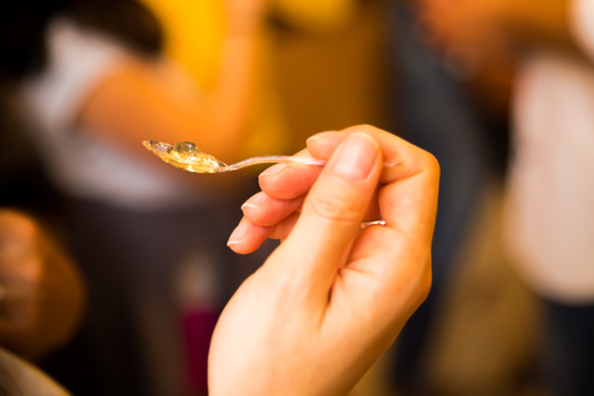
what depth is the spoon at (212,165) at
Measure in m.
0.297 meters.
